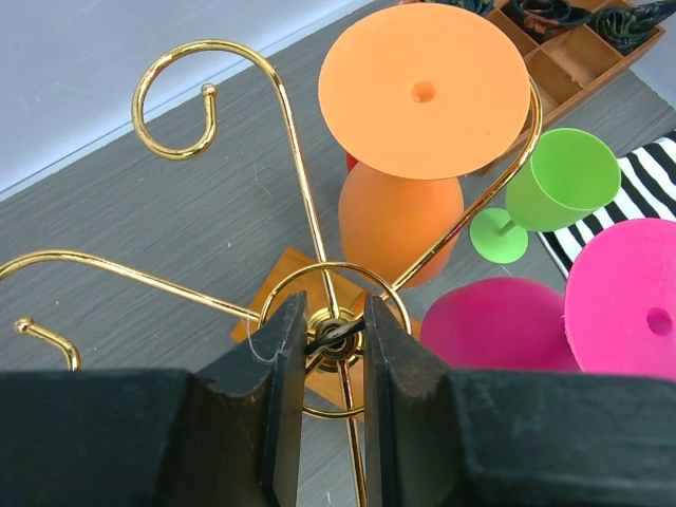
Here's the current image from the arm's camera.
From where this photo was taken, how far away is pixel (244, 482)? 6.2 cm.
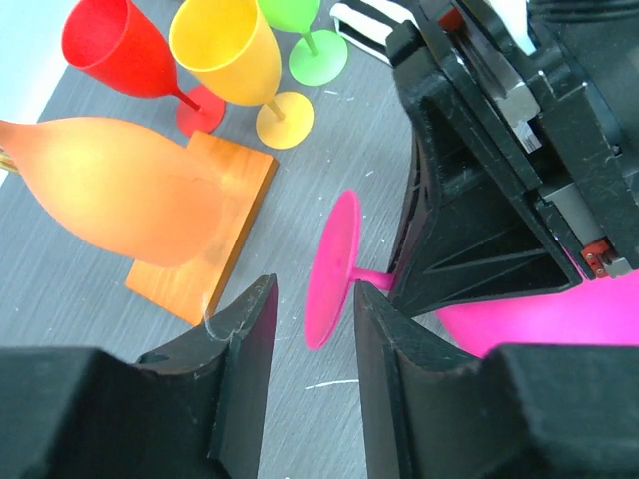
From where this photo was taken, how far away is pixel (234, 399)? 7.7 cm.
